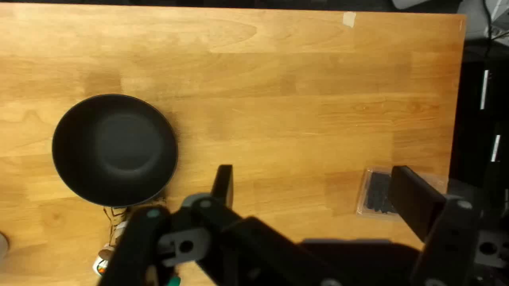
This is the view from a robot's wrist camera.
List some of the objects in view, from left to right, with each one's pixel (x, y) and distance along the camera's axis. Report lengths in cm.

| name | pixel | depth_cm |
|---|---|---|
| black bowl | [111, 150] | 48.3 |
| clear plastic container | [373, 201] | 60.2 |

